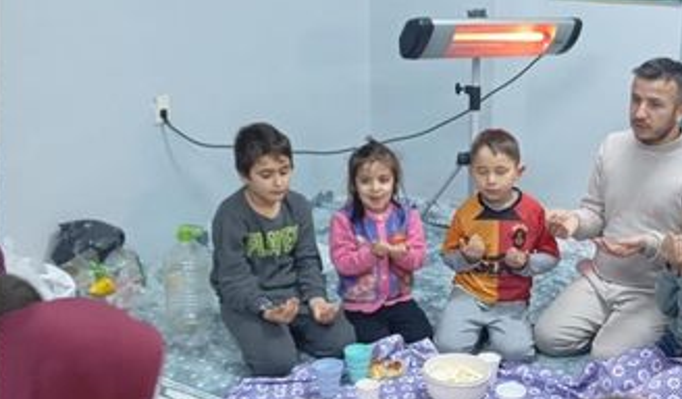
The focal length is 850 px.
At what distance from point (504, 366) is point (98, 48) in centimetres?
144

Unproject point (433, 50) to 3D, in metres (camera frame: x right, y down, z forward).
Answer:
(0.29, -0.47, 2.66)

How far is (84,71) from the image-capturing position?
8.20 feet

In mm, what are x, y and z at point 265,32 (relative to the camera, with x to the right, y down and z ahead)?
(-265, -592, 3077)

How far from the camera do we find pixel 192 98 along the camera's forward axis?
285 cm

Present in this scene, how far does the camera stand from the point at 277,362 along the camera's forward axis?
2121 mm

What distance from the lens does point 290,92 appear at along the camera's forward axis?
3230mm

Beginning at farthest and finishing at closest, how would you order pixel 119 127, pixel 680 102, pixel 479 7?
1. pixel 479 7
2. pixel 119 127
3. pixel 680 102

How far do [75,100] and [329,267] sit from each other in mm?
894

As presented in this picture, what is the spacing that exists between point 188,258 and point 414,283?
73 centimetres

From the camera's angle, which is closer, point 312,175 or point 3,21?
point 3,21

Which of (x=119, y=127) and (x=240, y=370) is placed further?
(x=119, y=127)

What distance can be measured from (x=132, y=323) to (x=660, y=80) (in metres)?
1.55

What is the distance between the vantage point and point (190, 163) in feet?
9.54

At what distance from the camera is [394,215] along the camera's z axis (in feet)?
7.46

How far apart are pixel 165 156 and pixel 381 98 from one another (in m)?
1.10

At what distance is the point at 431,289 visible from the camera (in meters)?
2.65

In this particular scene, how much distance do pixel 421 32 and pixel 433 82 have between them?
0.85 meters

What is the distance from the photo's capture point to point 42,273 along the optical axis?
2.15 m

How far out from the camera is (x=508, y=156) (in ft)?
7.06

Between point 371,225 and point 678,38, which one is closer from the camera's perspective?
point 371,225

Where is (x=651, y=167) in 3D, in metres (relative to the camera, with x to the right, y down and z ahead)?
(0.81, -0.08, 2.13)

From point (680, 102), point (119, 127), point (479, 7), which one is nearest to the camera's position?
point (680, 102)
